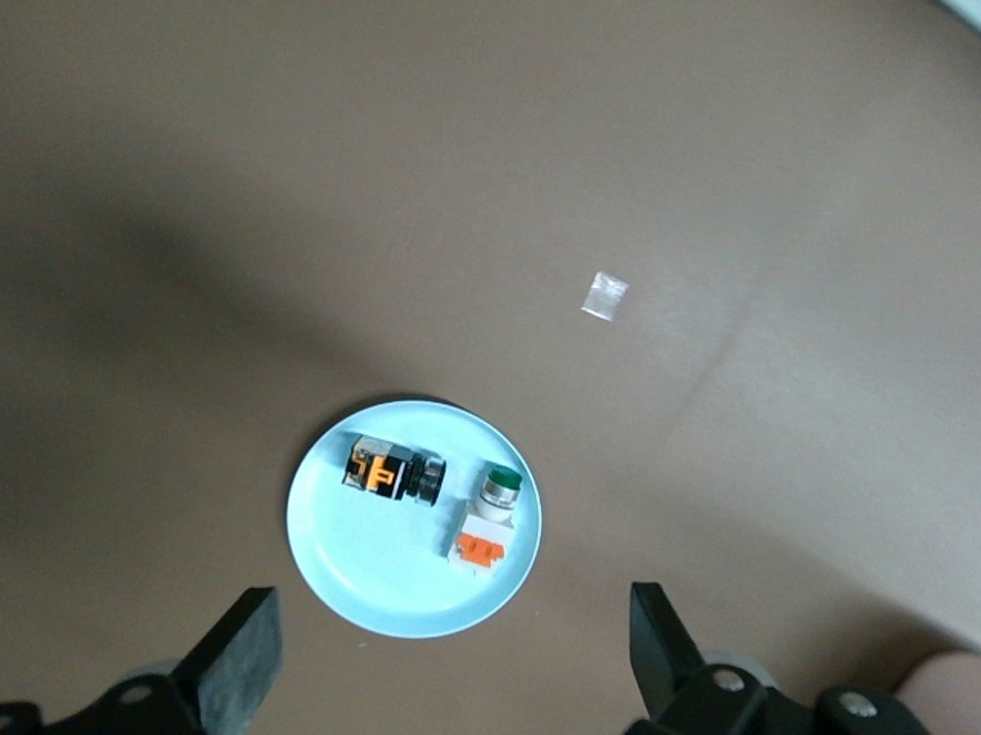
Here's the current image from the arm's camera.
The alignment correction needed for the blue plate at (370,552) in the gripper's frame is 0.085 m to the left and 0.097 m down.
